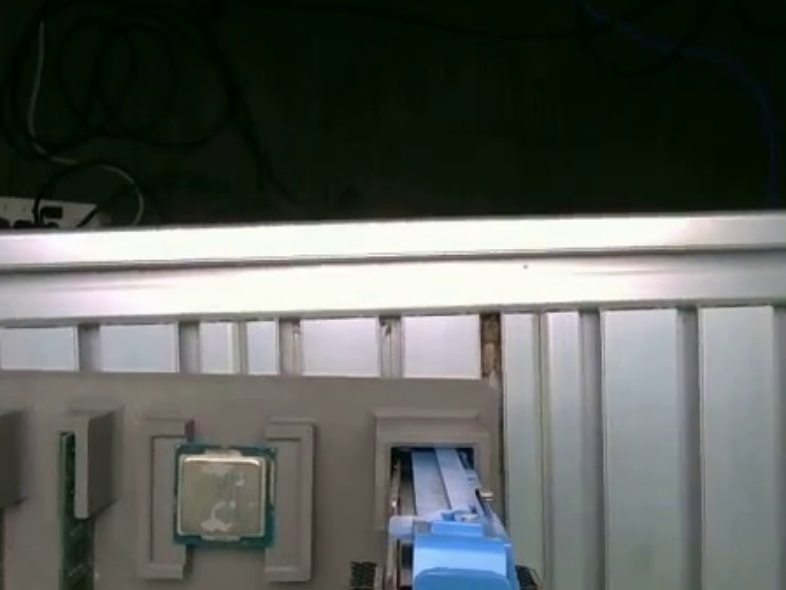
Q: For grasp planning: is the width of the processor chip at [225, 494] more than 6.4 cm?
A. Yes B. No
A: B
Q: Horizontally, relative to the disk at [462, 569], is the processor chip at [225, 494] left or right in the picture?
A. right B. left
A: B
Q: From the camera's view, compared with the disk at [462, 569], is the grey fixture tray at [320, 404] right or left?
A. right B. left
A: B
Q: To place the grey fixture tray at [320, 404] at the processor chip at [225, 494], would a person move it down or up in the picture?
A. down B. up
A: A
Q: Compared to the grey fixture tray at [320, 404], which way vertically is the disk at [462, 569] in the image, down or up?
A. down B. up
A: A
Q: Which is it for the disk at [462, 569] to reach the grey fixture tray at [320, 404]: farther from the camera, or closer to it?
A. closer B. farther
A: B
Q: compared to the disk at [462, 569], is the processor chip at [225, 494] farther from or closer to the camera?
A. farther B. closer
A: A
